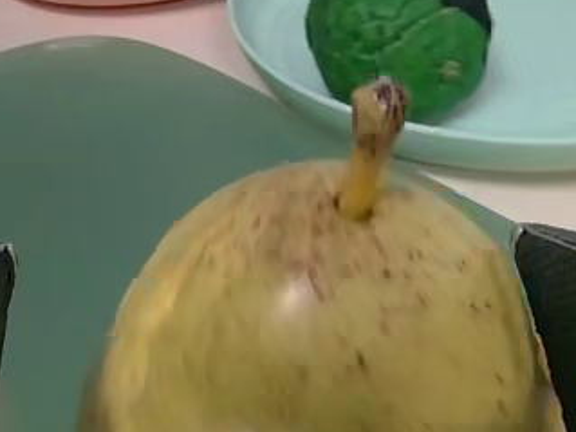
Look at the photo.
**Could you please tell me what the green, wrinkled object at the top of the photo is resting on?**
A pale turquoise plate

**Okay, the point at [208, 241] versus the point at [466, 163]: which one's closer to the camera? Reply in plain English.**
Of the point at [466, 163] and the point at [208, 241], the one nearer the lens is the point at [208, 241].

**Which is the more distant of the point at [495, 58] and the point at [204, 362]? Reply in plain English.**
Looking at the point at [495, 58] and the point at [204, 362], the one further back is the point at [495, 58].

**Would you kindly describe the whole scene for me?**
A yellowish-green, pear-like fruit with brown speckles and a short stem fills the foreground, with dark gripper fingers at the edges of the view. Behind it are a dull green surface and a pale turquoise dish holding a bumpy green object with a dark patch. The surface underneath is a pale pinkish white, and the edge of something reddish shows at the top left.

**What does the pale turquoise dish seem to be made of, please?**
Probably plastic or glazed ceramic

